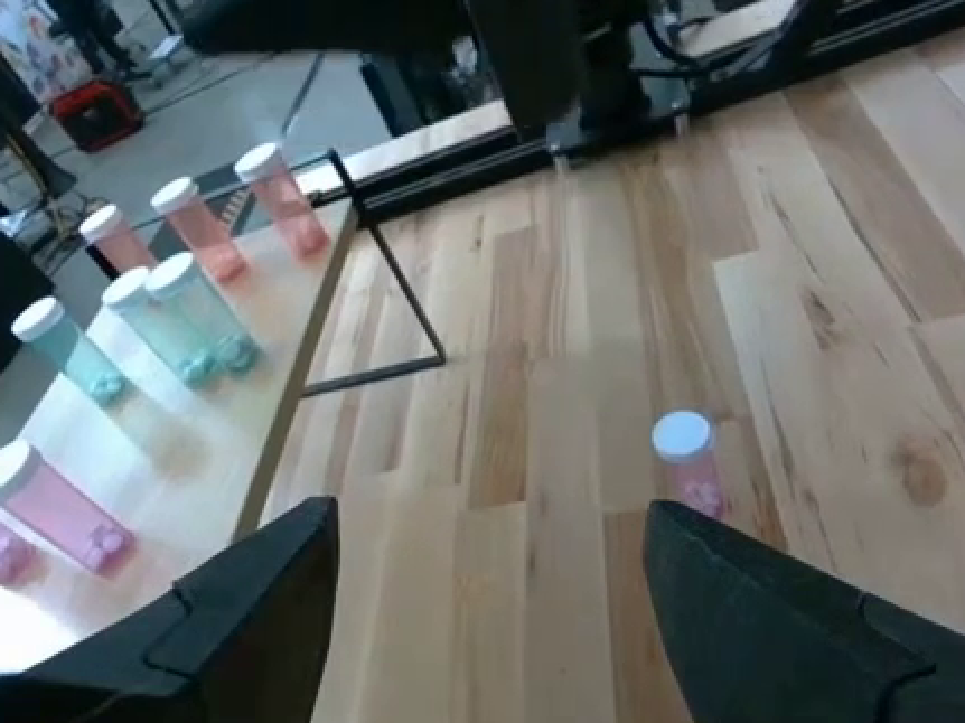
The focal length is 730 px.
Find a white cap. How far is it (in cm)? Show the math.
Location: (686, 428)
Endpoints: (652, 437), (713, 437)
Apparent size = 713 - 652 = 61 px
Actual size ~ 2.7 cm
Distance from the camera = focal length * actual size / apparent size = 730 * 2.7 / 61 = 32.3 cm
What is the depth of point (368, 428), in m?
0.54
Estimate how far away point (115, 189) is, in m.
4.10
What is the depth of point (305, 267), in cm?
41.7
